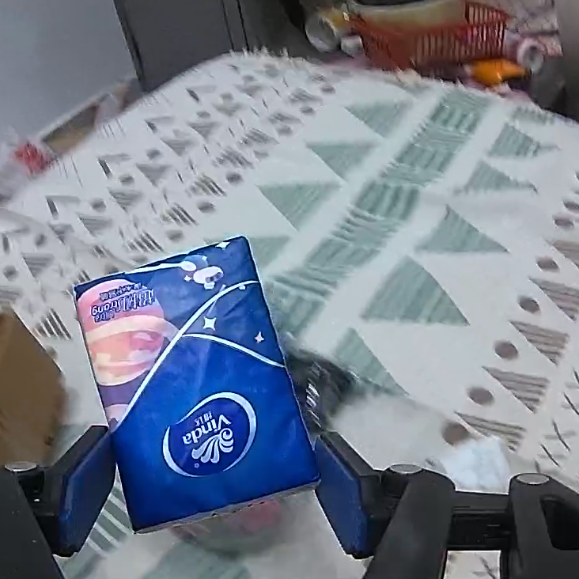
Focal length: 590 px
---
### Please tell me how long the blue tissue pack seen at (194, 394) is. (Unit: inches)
My estimate is 2.5 inches.

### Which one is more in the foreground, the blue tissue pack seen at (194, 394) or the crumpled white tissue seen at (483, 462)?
Looks like the blue tissue pack.

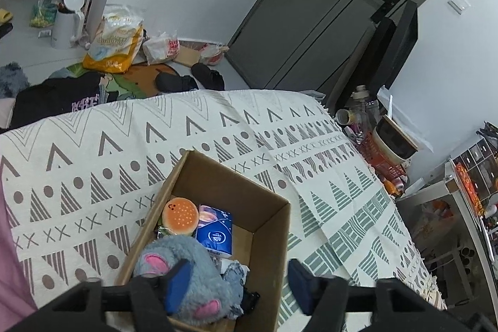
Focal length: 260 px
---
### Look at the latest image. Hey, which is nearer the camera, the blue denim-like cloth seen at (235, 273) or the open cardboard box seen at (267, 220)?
The nearer one is the blue denim-like cloth.

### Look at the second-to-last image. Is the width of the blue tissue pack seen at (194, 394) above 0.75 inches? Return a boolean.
True

